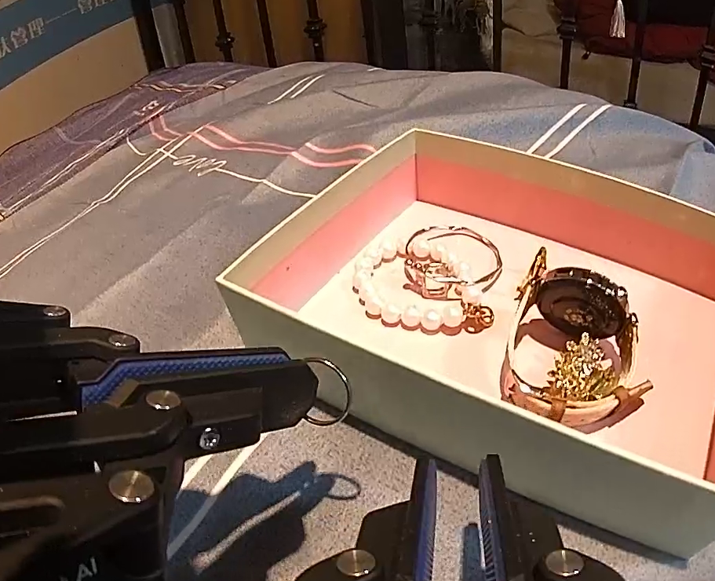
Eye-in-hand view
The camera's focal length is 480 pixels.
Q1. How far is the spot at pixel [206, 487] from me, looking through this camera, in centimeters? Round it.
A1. Roughly 17 cm.

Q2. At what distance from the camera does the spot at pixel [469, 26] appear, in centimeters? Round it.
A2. Its depth is about 109 cm.

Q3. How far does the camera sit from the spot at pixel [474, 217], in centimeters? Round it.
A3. The depth is 27 cm.

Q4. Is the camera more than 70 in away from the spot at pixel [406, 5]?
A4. no

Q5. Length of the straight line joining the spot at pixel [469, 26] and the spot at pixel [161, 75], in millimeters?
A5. They're about 773 mm apart.

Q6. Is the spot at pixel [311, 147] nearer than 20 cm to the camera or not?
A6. no

